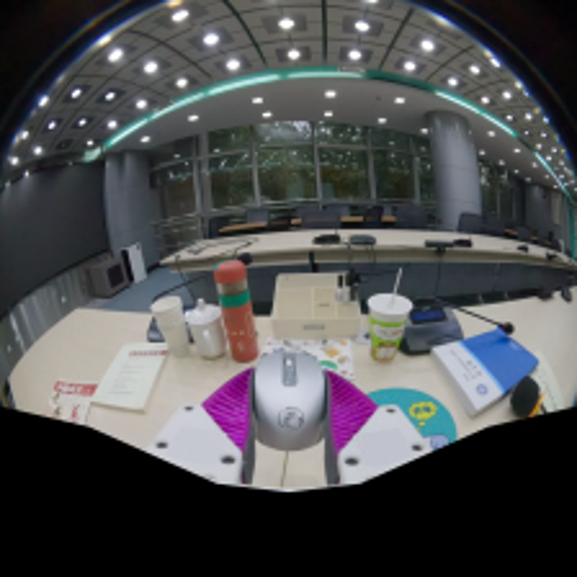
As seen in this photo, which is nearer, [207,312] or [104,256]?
[207,312]

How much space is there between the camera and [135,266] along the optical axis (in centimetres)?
369.6

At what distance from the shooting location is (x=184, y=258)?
5.566 feet

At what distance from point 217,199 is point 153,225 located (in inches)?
69.87

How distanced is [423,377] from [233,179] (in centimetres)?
536.0

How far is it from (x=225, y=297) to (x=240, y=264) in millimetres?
74

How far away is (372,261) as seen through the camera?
154.1 cm

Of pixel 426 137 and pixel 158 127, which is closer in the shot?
pixel 158 127

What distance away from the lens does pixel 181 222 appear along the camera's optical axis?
4.94m

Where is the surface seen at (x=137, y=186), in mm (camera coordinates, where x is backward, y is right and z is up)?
(-3965, -3532, 2362)

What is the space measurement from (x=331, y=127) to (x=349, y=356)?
5.53 m

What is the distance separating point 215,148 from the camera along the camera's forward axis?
4376 mm

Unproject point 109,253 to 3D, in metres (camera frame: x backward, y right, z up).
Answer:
(-3.469, -3.685, 0.700)

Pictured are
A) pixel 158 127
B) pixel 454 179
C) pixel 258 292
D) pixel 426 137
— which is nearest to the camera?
pixel 258 292

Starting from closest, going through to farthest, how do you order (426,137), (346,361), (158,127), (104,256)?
(346,361) < (158,127) < (104,256) < (426,137)

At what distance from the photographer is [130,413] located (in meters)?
0.31

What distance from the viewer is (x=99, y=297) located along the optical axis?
3170 mm

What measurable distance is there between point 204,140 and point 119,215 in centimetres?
260.3

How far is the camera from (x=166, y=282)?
3.59 meters

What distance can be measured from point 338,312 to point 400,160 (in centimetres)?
573.5

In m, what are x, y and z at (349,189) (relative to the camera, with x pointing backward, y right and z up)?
(-4.861, 1.424, 2.334)

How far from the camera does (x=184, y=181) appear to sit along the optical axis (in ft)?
15.01

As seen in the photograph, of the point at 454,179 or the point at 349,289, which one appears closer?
the point at 349,289
